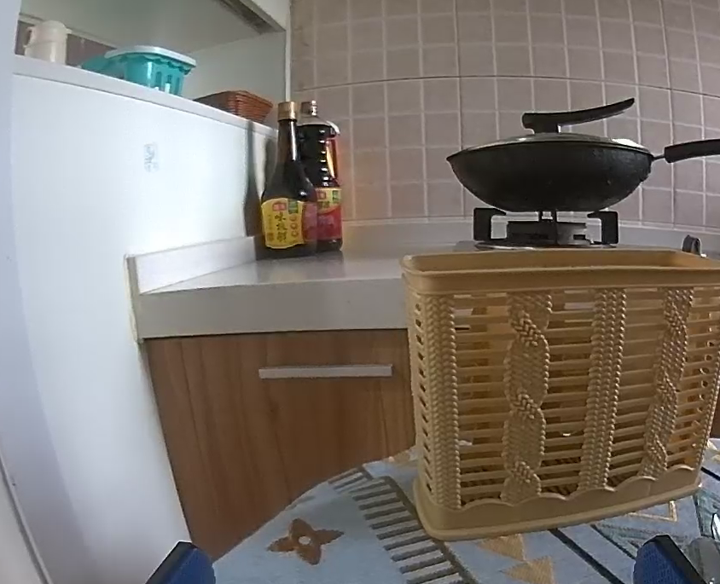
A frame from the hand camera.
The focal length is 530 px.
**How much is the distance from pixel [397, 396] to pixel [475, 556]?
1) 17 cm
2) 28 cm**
2

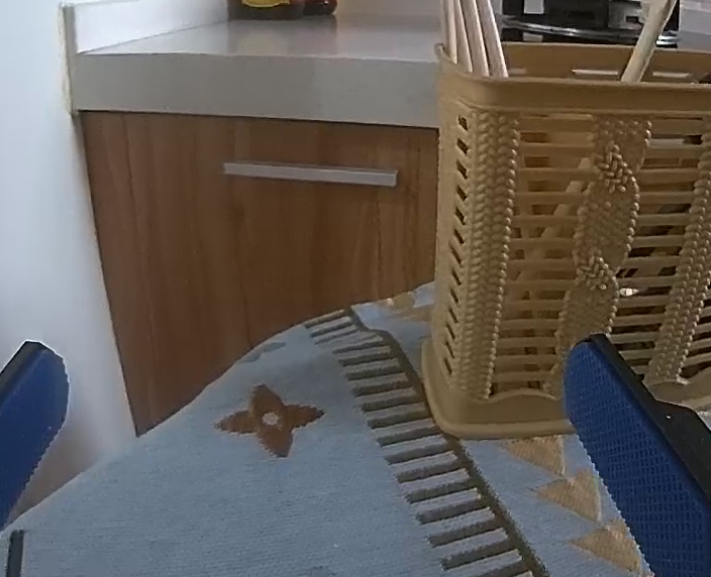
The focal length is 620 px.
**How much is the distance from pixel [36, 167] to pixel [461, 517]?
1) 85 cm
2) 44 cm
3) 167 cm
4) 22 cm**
2

